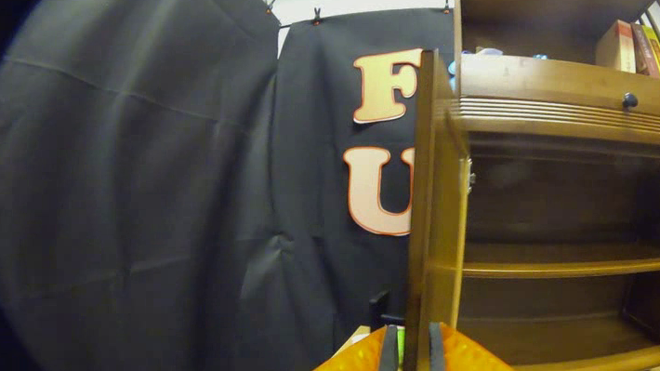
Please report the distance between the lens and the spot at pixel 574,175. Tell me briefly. Maybe 0.578 m.
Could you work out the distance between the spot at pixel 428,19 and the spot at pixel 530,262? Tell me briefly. About 1.087 m apart.
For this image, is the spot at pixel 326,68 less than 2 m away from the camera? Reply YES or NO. YES.
